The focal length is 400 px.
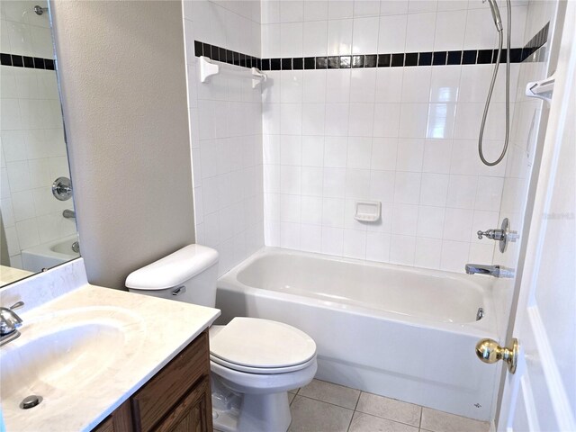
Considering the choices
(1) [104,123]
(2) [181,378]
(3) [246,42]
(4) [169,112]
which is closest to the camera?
(2) [181,378]

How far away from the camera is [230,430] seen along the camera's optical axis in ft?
6.03

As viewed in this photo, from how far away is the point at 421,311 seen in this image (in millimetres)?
2555

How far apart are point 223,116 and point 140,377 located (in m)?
1.61

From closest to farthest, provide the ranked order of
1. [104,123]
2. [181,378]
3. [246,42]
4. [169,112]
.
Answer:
[181,378] → [104,123] → [169,112] → [246,42]

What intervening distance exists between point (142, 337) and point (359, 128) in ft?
6.22

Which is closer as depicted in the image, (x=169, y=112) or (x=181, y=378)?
(x=181, y=378)

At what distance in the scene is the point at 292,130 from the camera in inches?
107

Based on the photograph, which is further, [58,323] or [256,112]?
[256,112]

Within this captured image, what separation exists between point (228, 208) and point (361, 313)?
38.7 inches

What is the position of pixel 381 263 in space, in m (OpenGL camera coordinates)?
(0.62, -0.32, -2.69)

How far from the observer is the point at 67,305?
1278 millimetres

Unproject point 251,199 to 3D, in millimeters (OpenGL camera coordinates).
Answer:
(-246, 112, -2707)

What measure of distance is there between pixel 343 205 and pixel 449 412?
134 centimetres

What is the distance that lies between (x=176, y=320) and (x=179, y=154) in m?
0.96

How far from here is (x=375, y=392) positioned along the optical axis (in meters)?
2.12

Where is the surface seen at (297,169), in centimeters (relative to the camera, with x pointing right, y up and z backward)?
(7, 32, -277)

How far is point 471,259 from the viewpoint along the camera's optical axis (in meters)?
2.48

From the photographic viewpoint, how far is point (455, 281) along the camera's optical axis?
247 cm

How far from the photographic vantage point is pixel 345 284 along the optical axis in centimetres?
275

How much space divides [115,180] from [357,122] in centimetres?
156

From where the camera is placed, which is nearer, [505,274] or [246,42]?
[505,274]

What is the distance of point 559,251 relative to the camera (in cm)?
60
